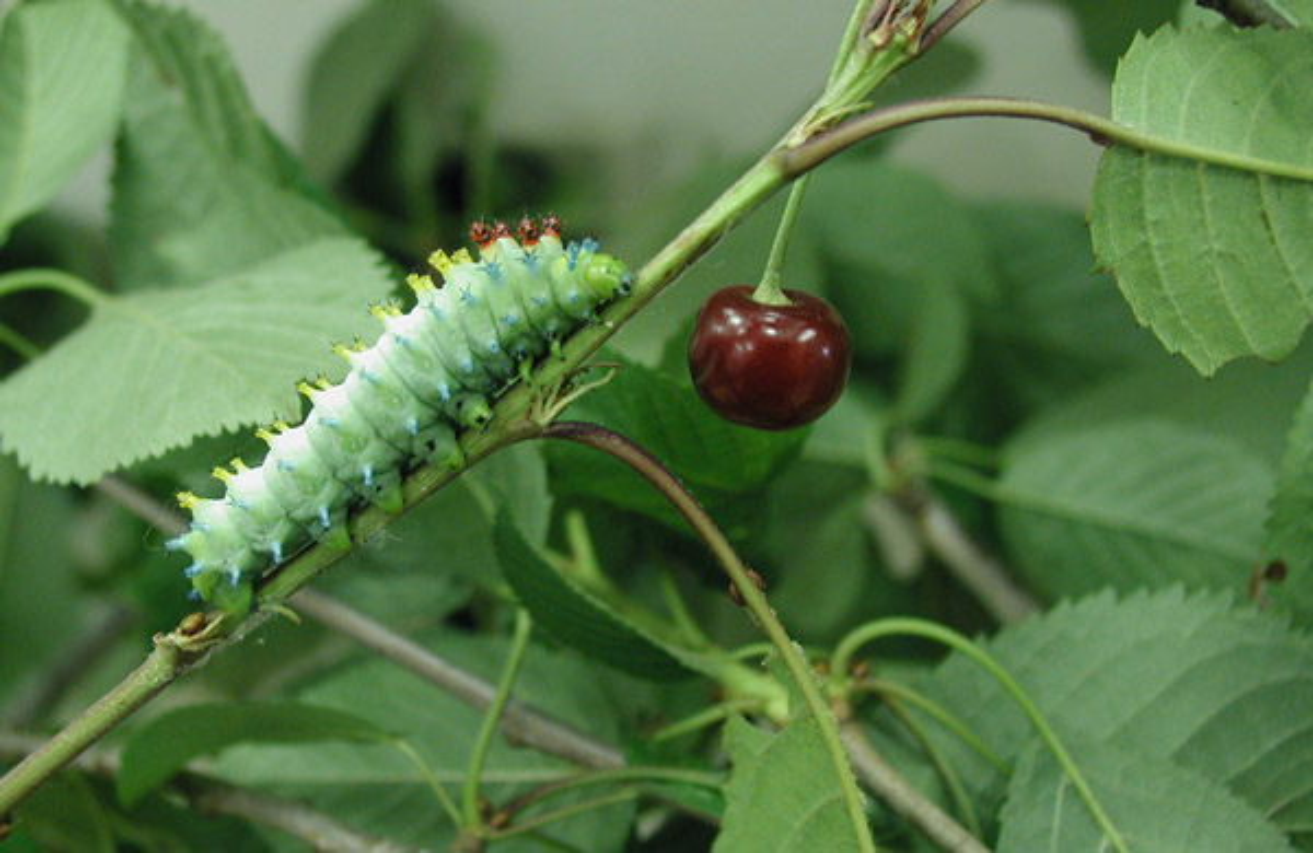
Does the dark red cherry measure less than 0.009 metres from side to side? No.
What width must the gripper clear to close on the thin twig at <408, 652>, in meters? 0.004 metres.
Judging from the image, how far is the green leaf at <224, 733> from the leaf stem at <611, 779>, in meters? 0.061 metres.
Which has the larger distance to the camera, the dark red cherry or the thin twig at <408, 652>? The thin twig.
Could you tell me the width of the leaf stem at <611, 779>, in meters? 0.002 metres.
